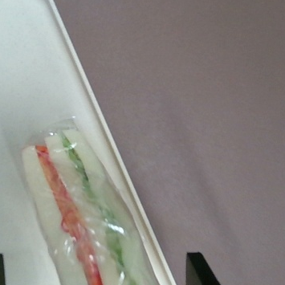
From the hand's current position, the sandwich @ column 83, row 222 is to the left.
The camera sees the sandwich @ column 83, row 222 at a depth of 0.19 m.
